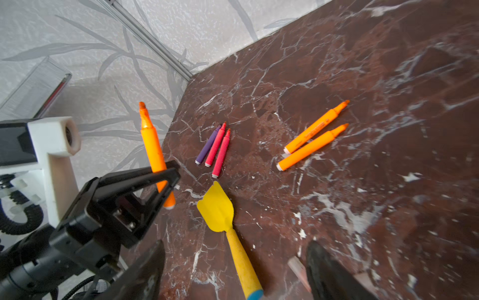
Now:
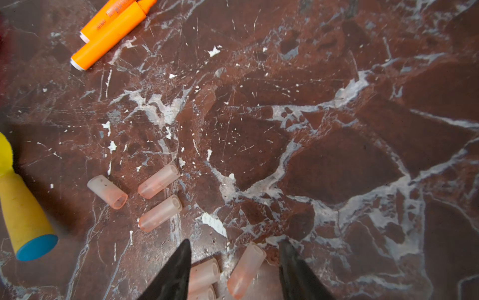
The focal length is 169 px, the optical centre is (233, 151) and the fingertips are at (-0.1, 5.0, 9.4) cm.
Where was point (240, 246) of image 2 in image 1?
out of view
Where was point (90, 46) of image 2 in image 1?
[291, 157]
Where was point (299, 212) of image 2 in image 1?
out of view
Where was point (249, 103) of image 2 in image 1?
[469, 241]
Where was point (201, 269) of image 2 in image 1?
out of view
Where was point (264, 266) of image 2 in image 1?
out of view
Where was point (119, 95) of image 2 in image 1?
[309, 194]
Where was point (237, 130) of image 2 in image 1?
[453, 268]
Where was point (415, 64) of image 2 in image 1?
out of view
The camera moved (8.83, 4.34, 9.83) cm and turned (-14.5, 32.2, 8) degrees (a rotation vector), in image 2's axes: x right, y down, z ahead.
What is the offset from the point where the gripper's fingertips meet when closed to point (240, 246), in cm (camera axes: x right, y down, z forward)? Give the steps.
Match in image 1: out of view, so can't triangulate
Depth: about 14.3 cm
Right of the camera: about 0.6 cm
Down from the camera: about 7.6 cm
Offset = (right, down, depth) - fingertips = (0.6, 7.6, 14.3) - (-0.1, 5.0, 9.4) = (0.7, 2.6, 4.9) cm
Between the fingers? no
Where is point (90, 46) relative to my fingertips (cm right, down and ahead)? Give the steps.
Match in image 1: (291, 157)
Lens distortion: small
Corrected for the turn = (291, 157) rotated by (14.5, -32.2, -8) degrees = (190, 112)
Parallax in x = 190 - 90 = 100 px
Pixels from centre = 190 - 233 = -43 px
Depth = (focal length * move right - pixels from centre * move ahead) / parallax = (169 * 8.83 - (-43) * 9.83) / 100 = (1492.27 - (-422.69)) / 100 = 1914.96 / 100 = 19.1 cm
Right of the camera: about -16.2 cm
Down from the camera: about -11.1 cm
Offset = (right, down, depth) - fingertips = (-16.2, -11.1, 19.1) - (-0.1, 5.0, 9.4) = (-16.1, -16.1, 9.7) cm
Between the fingers? no
